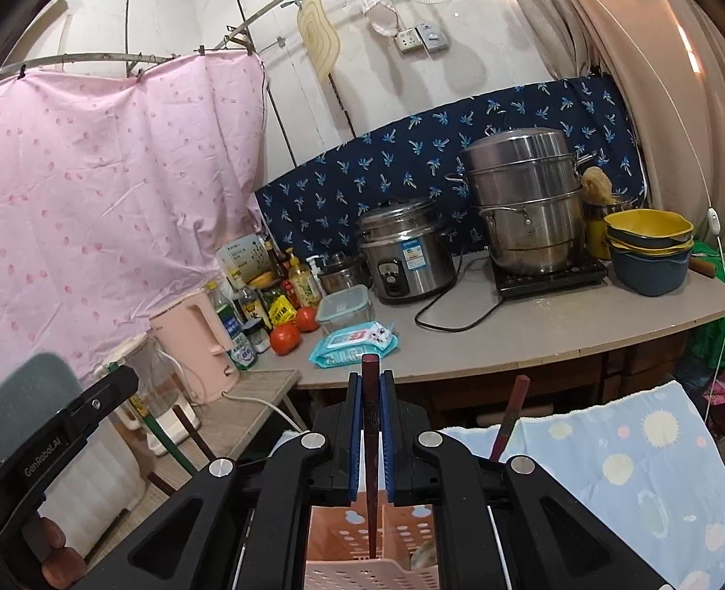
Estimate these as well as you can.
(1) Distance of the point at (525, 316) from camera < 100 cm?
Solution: Yes.
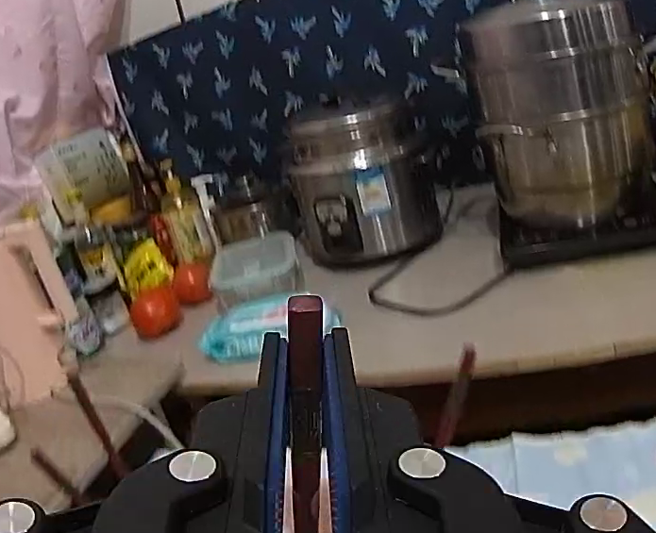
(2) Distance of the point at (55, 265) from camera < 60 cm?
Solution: No.
